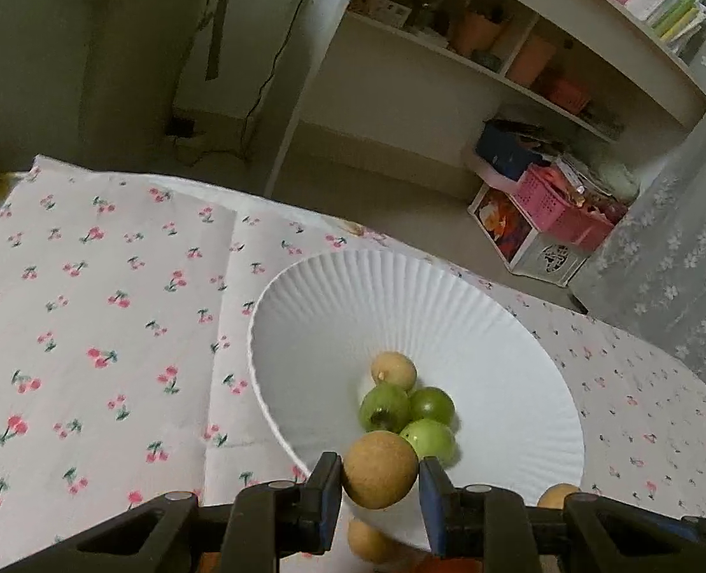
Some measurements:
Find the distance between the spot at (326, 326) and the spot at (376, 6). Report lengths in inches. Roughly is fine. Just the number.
38
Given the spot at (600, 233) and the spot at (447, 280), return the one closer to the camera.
spot at (447, 280)
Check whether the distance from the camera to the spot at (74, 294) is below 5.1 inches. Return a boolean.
False
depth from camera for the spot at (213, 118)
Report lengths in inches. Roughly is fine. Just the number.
44
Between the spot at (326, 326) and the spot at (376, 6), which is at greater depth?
spot at (376, 6)
